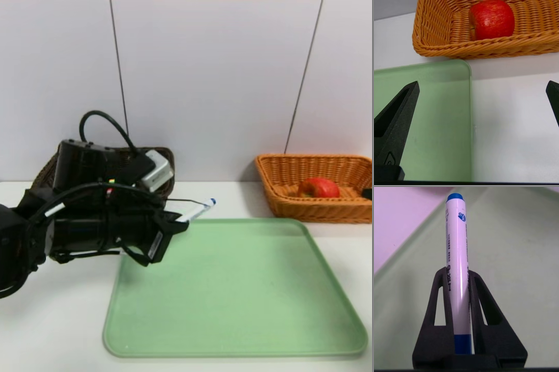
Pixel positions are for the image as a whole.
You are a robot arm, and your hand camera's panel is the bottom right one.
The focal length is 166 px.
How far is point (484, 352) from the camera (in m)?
0.07
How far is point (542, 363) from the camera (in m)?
0.19
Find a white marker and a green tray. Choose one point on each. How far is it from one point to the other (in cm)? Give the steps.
White marker: pixel (456, 251), depth: about 11.9 cm
Green tray: pixel (537, 263), depth: about 24.2 cm
Offset in the image plane: about 12.7 cm
Depth offset = 24.2 - 11.9 = 12.3 cm
Total distance = sqrt(offset in the image plane^2 + depth offset^2) = sqrt(12.7^2 + 12.3^2) = 17.7 cm
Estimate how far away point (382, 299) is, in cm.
22.7
